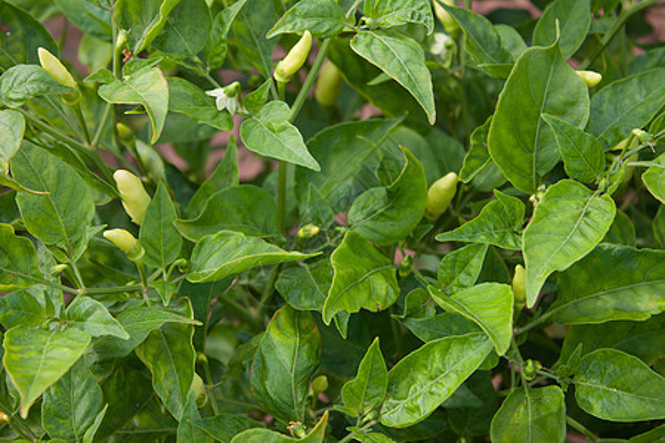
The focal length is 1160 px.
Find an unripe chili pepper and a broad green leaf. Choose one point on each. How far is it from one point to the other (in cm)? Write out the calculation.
Unripe chili pepper: pixel (132, 195), depth ≈ 56.8 cm
Broad green leaf: pixel (528, 111), depth ≈ 54.4 cm
Gap across the image ≈ 19.4 cm
Depth gap = 56.8 - 54.4 = 2.4 cm
Straight-line distance = sqrt(gap across the image^2 + depth gap^2) = sqrt(19.4^2 + 2.4^2) = 19.5 cm
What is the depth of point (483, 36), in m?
0.601
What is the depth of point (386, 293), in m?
0.554
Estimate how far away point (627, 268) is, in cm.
54.7
